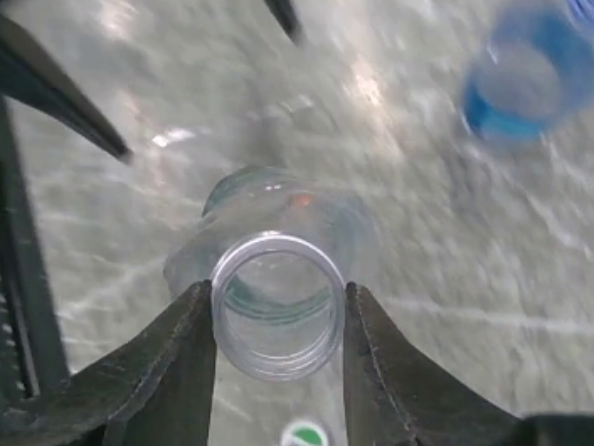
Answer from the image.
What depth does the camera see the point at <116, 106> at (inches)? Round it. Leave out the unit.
19
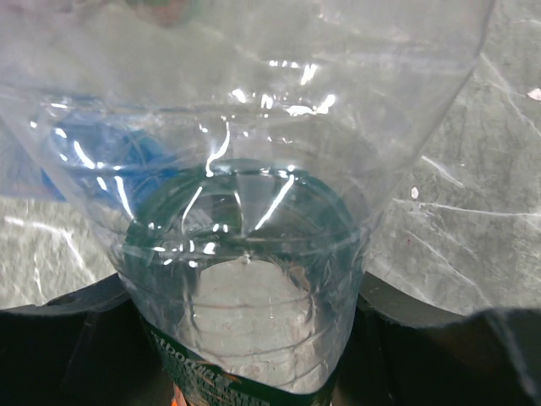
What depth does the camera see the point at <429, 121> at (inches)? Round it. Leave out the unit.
10
